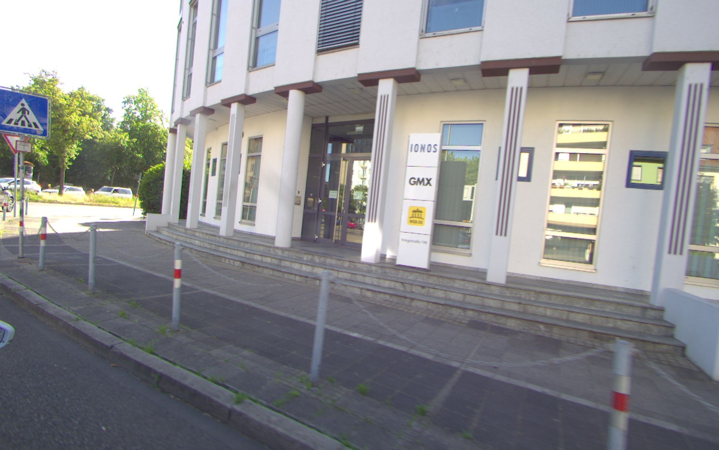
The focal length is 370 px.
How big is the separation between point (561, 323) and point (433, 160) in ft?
10.9

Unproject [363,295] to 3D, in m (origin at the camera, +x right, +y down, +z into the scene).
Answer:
(0.04, 1.02, 6.50)

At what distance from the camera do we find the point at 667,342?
4.94 metres

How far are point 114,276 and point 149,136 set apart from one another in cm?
6814

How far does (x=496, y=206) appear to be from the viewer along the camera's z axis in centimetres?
627

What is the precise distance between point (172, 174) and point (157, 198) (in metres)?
3.05

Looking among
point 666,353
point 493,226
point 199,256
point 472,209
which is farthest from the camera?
point 199,256

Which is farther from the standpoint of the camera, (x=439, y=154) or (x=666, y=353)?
(x=439, y=154)

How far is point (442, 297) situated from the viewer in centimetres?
621

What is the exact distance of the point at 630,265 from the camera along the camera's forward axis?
677 cm

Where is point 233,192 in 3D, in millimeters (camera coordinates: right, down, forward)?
(-3458, -1119, 10029)

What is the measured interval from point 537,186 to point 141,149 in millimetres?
68820

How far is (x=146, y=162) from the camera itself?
62.3 m

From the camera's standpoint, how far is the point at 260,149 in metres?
11.9

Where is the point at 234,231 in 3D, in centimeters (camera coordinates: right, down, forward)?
(-347, -10, 1010)

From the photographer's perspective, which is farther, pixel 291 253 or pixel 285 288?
pixel 291 253

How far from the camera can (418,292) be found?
251 inches

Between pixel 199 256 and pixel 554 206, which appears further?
pixel 199 256

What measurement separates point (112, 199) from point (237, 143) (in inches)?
1324

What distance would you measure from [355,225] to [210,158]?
6.33 meters

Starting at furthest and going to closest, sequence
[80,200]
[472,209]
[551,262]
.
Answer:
[80,200], [472,209], [551,262]

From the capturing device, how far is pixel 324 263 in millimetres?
7714

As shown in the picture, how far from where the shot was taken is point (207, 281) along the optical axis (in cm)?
673
